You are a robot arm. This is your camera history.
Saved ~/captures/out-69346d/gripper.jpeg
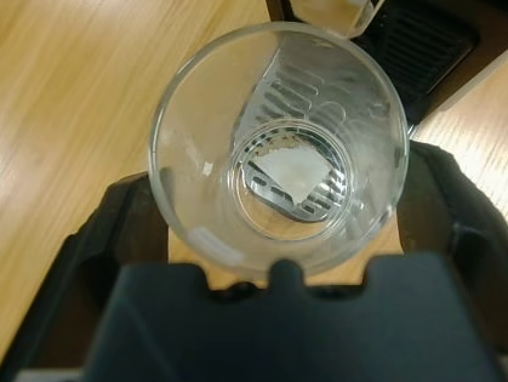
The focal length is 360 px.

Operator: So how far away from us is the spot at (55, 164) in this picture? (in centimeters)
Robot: 23.8
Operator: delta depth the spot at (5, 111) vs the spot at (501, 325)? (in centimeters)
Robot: 18.2
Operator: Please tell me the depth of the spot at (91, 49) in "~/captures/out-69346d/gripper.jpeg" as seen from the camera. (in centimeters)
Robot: 24.2
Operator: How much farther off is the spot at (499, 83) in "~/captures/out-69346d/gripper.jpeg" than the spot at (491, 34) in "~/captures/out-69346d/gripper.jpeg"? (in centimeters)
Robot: 10.8
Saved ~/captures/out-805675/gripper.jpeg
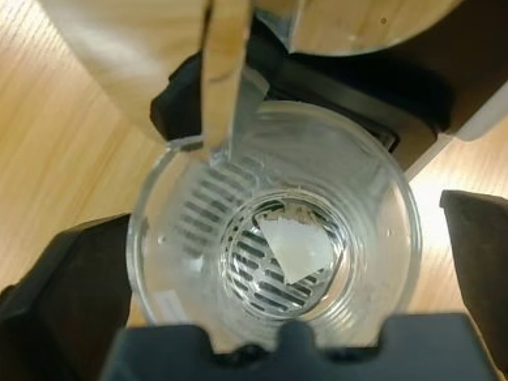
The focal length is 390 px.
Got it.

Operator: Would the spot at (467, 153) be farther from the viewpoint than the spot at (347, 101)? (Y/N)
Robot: Y
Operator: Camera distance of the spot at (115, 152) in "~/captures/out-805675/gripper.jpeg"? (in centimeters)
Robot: 22.6
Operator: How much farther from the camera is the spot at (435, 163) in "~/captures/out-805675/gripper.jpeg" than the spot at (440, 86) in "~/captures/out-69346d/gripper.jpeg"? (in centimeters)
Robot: 6.9
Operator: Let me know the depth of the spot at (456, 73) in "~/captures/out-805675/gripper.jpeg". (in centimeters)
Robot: 7.3
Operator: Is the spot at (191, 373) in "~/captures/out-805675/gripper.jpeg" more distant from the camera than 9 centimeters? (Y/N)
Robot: N
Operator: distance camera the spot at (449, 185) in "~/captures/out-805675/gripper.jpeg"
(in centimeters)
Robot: 19.9
